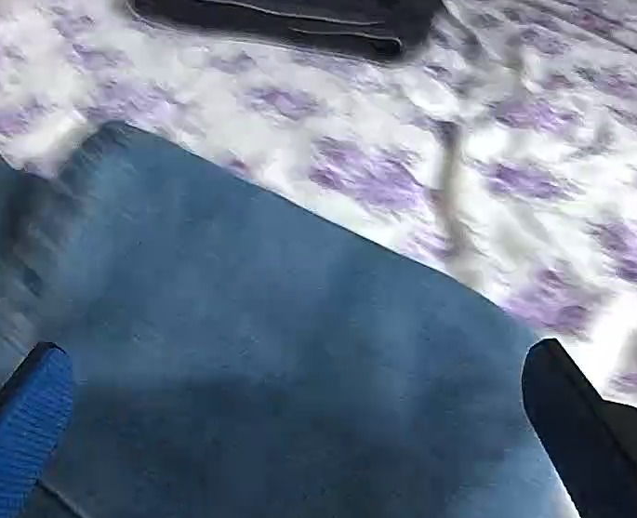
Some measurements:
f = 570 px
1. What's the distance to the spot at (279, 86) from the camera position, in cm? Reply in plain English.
The spot at (279, 86) lies at roughly 36.3 centimeters from the camera.
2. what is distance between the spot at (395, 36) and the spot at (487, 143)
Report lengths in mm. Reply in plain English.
The vector from the spot at (395, 36) to the spot at (487, 143) has a length of 144 millimeters.
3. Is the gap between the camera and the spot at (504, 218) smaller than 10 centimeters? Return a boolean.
False
